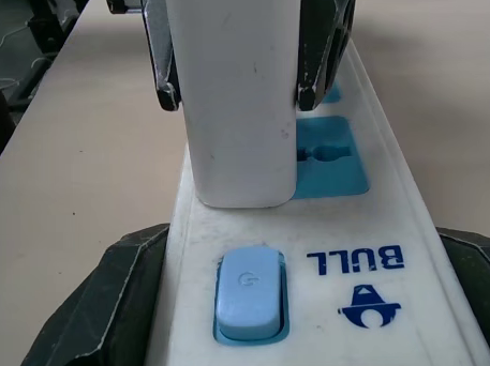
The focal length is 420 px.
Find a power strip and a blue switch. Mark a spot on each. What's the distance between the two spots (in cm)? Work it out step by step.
Power strip: pixel (325, 252), depth: about 8.1 cm
Blue switch: pixel (248, 294), depth: about 7.2 cm
Difference across the image: about 1.6 cm
Depth difference = 8.1 - 7.2 = 0.9 cm
Distance = sqrt(difference across the image^2 + depth difference^2) = sqrt(1.6^2 + 0.9^2) = 1.8 cm
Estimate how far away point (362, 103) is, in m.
0.125
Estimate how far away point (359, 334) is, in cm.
6.9
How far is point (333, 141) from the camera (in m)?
0.106
